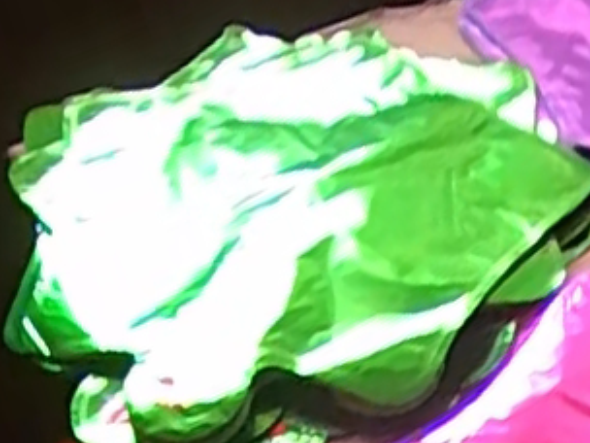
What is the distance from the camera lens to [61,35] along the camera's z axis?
45.2cm

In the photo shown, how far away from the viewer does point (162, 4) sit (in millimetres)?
509

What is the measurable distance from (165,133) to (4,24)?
0.14 metres

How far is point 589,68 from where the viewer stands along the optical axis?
581 millimetres

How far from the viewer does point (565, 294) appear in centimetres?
42.6

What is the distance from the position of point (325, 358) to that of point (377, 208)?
0.338 feet

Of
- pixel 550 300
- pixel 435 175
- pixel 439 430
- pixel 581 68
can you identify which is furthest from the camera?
pixel 581 68

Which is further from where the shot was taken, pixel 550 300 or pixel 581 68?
pixel 581 68

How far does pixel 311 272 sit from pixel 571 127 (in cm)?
15.7

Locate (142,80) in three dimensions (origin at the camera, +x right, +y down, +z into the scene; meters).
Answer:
(-0.077, -0.071, 0.567)

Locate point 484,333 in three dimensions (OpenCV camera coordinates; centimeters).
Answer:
(7.1, 4.2, 41.6)

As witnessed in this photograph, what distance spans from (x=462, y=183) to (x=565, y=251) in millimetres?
57

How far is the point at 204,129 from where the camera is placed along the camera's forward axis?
0.55 metres

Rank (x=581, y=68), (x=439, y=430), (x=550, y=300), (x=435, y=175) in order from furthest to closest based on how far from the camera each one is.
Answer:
(x=581, y=68)
(x=435, y=175)
(x=550, y=300)
(x=439, y=430)

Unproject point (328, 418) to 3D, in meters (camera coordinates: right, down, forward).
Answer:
(0.012, 0.069, 0.390)

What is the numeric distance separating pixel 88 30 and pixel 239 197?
11.4cm

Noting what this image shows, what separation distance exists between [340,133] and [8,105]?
154mm

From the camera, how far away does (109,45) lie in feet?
1.64

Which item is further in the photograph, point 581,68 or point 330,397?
point 581,68

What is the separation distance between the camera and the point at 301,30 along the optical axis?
642 millimetres

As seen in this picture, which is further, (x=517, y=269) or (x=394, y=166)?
(x=394, y=166)

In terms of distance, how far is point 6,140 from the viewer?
560mm

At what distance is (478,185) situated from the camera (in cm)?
49.5
